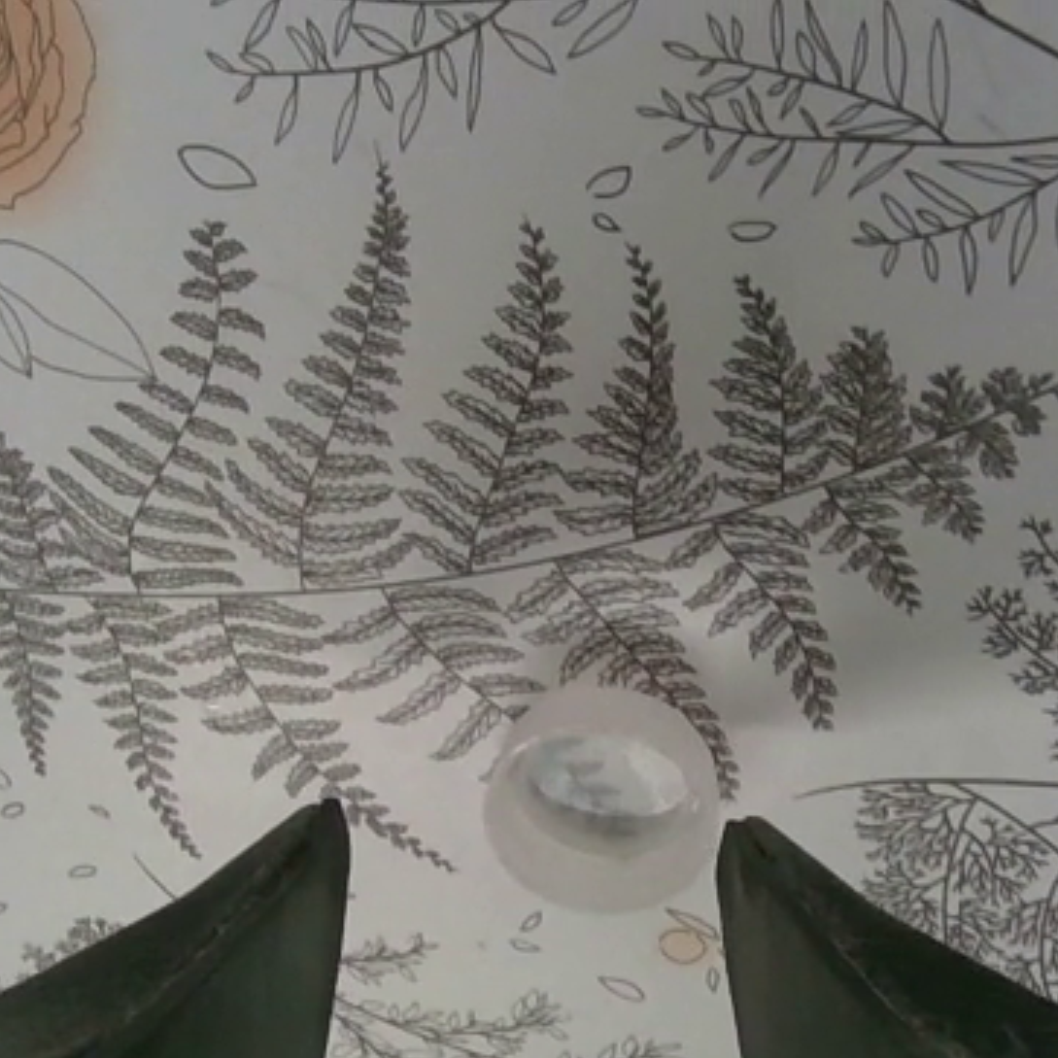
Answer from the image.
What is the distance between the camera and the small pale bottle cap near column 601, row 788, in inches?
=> Estimated at 6.7 in.
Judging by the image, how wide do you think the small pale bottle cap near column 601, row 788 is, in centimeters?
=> Probably around 3.5 cm.
